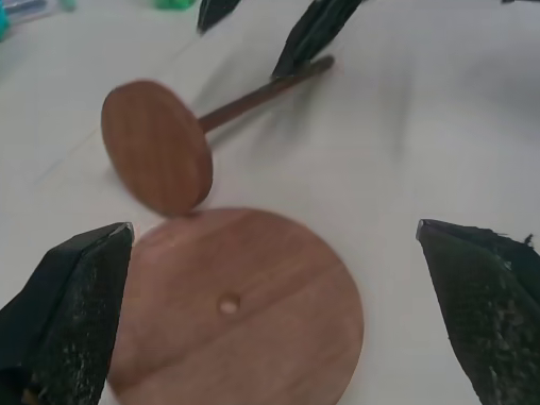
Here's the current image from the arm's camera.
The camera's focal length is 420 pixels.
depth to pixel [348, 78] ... 40 cm
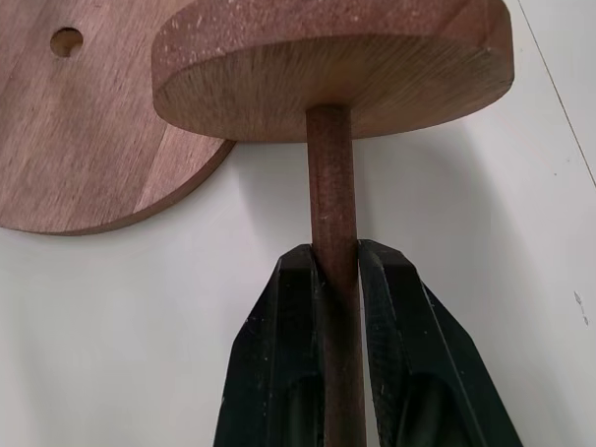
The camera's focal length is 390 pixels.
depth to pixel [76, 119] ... 14 cm
